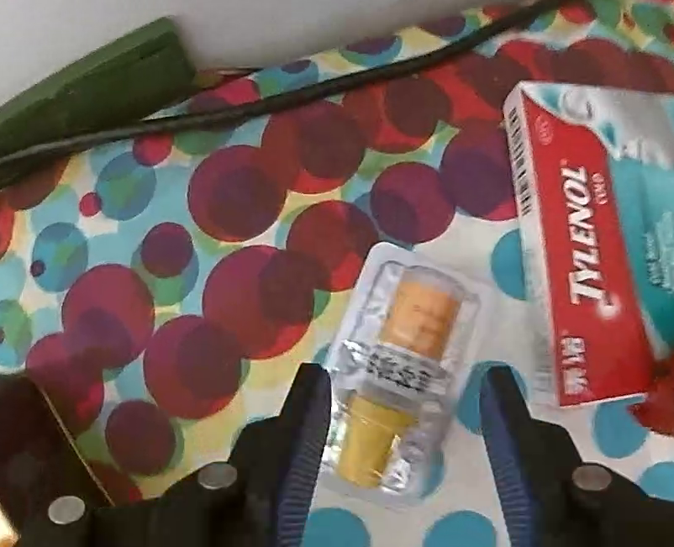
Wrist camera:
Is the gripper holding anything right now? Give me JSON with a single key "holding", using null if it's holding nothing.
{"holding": null}

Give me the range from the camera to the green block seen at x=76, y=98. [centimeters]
15.7

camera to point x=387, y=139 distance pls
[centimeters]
17.1

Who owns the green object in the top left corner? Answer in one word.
Unknown

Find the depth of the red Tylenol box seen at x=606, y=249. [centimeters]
14.4

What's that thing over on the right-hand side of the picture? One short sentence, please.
It's a red, white and teal box of Tylenol Cold.

